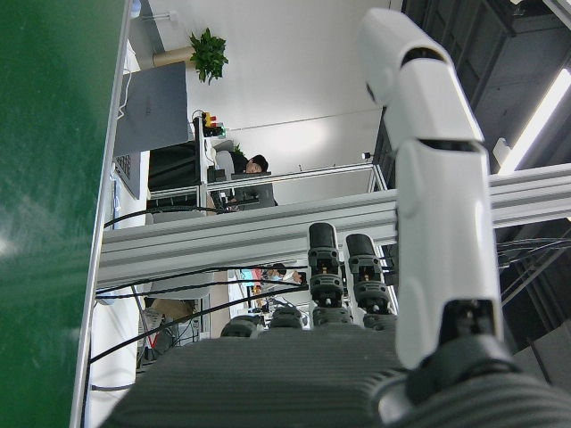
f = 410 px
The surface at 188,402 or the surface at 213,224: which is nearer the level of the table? the surface at 213,224
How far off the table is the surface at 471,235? 17.7 cm
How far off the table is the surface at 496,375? 17.4 cm
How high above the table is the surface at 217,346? 11.6 cm
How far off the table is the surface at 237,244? 10.1 cm
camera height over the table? 13.3 cm
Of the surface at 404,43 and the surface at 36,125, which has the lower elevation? the surface at 36,125
